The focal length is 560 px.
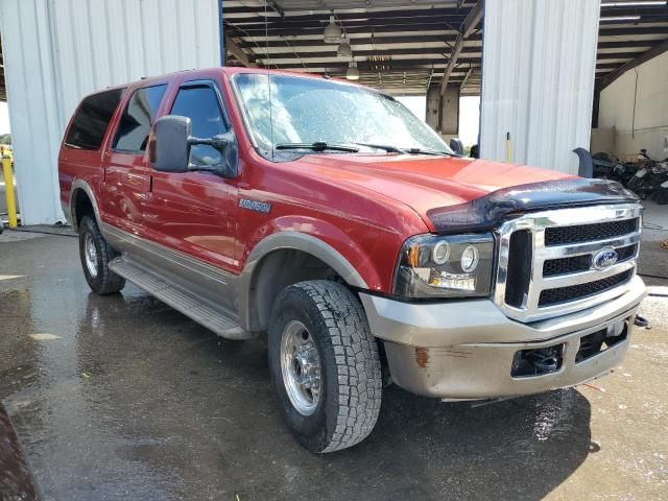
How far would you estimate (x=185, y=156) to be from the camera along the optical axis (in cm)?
308

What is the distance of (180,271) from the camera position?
3.96m

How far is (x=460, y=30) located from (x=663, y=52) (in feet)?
26.5

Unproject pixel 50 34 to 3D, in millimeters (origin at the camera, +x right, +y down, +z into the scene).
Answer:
(-5076, -3861, 10070)

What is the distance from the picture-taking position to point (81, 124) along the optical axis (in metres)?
5.73

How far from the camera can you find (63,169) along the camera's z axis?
594cm

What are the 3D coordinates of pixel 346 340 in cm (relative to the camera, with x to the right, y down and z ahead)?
(5, 40, 247)

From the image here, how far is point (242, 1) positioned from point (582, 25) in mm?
6906

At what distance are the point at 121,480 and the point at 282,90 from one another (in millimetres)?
2402

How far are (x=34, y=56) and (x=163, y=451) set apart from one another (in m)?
9.59

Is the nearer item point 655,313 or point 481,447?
point 481,447

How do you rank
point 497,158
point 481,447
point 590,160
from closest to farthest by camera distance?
point 481,447
point 590,160
point 497,158

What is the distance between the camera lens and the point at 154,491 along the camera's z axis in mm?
2496

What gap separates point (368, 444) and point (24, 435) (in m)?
1.81

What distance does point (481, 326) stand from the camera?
2240 mm

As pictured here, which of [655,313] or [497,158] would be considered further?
[497,158]

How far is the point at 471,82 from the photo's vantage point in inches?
1060

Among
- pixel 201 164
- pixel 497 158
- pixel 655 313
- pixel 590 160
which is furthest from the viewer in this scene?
pixel 497 158

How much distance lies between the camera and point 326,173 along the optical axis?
2758 mm

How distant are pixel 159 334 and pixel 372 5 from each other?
993 cm

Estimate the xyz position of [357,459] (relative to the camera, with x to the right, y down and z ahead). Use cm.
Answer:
(11, 101, 272)

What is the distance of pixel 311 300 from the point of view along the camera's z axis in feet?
8.53

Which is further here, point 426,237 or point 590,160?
point 590,160
